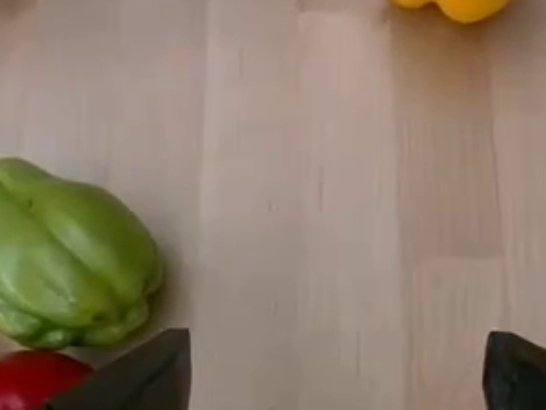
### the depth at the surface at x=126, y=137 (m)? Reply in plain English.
The scene depth at the surface at x=126, y=137 is 0.306 m.

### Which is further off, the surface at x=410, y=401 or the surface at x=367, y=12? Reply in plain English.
Depth comparison of the surface at x=410, y=401 and the surface at x=367, y=12: the farther is the surface at x=367, y=12.

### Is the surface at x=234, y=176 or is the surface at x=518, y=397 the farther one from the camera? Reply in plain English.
As for the surface at x=234, y=176 and the surface at x=518, y=397, the farther away is the surface at x=234, y=176.

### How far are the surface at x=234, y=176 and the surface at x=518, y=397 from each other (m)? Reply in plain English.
Going straight from the surface at x=234, y=176 to the surface at x=518, y=397 covers 0.217 m.

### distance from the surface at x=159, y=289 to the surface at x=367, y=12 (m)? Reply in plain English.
The straight-line distance between the surface at x=159, y=289 and the surface at x=367, y=12 is 0.173 m.

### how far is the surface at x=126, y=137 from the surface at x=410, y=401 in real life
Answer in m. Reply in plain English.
Measured point to point, the surface at x=410, y=401 and the surface at x=126, y=137 are 0.185 m apart.

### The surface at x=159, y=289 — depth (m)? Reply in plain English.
In this image, the depth of the surface at x=159, y=289 is roughly 0.281 m.

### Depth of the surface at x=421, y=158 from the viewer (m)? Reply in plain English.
The estimated depth of the surface at x=421, y=158 from the camera is 0.289 m.

